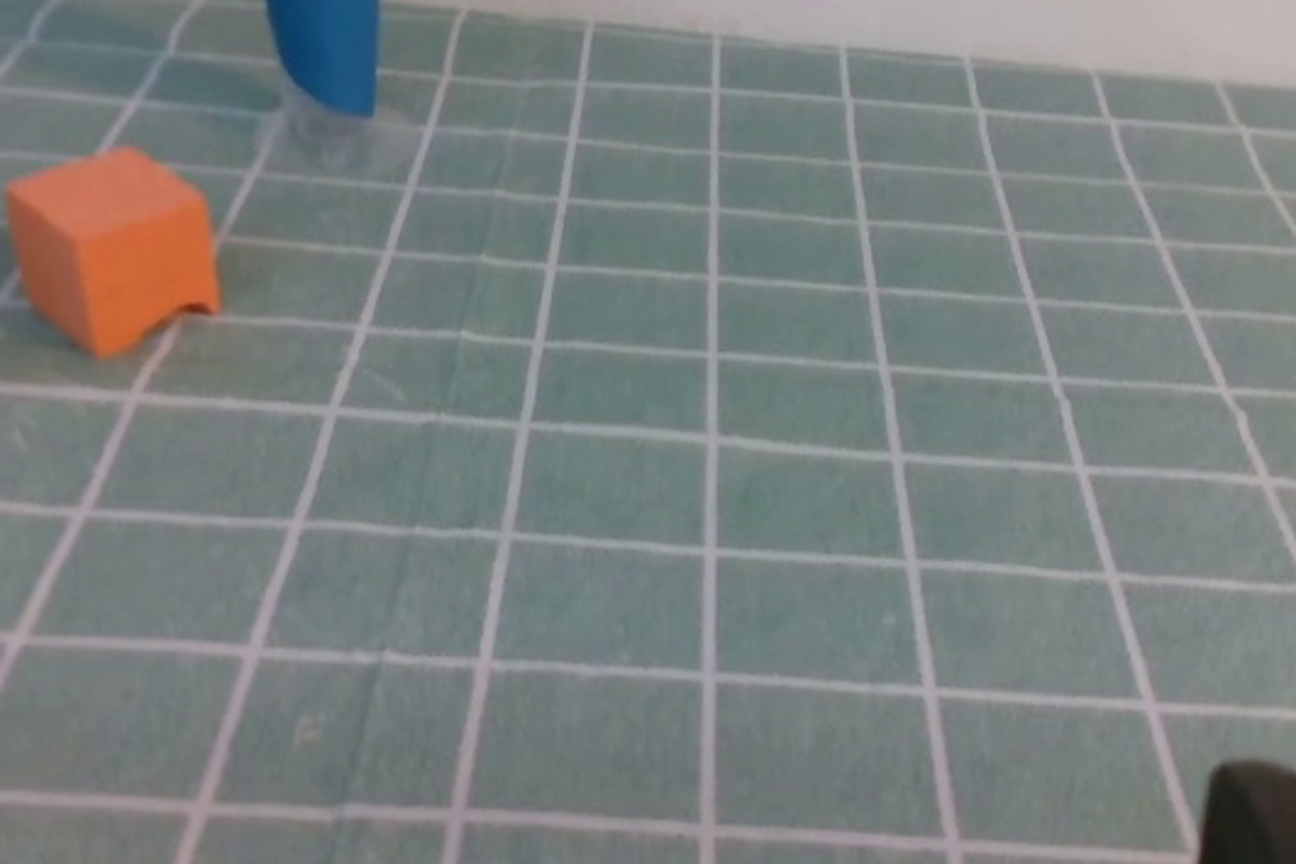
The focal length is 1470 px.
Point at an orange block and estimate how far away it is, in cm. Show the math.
Location: (115, 255)
Endpoints: (23, 278), (208, 224)
Size in the image = sqrt((208 - 23)^2 + (278 - 224)^2) = 193 px
Physical size: about 4.6 cm
Distance = focal length * physical size / size in the image = 1470 * 4.6 / 193 = 35.0 cm
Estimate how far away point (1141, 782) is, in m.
0.297
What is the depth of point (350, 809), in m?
0.273
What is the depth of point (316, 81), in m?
0.435
